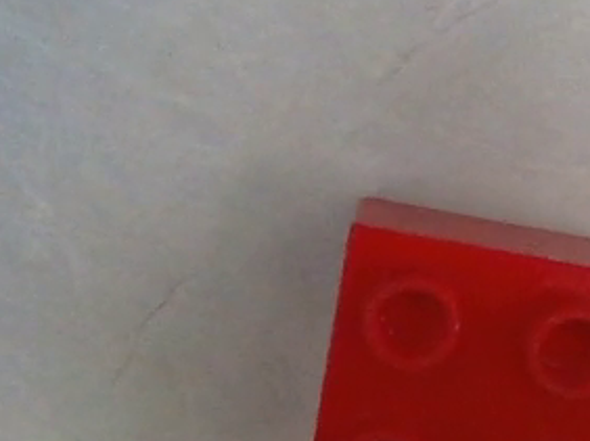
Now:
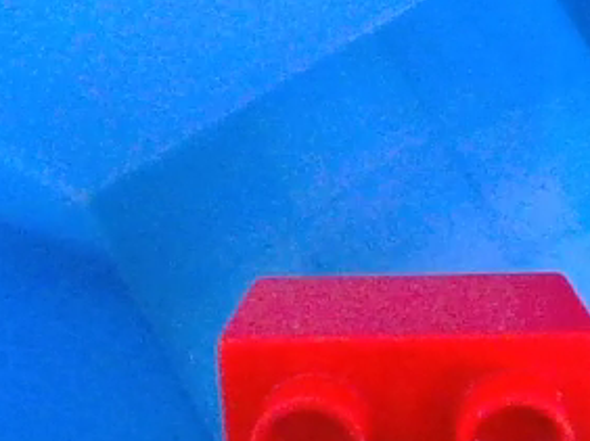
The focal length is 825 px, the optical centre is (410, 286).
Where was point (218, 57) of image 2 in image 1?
out of view
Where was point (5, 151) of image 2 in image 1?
out of view
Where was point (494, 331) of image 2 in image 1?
moved
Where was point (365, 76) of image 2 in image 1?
out of view
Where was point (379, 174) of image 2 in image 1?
out of view
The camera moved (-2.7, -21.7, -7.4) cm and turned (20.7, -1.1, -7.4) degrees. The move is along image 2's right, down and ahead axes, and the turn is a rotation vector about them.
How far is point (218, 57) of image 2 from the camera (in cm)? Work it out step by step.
In image 1: out of view, so can't triangulate
Estimated depth ≈ 17.3 cm
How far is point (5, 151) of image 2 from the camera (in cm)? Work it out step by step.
In image 1: out of view, so can't triangulate
Estimated depth ≈ 16.0 cm
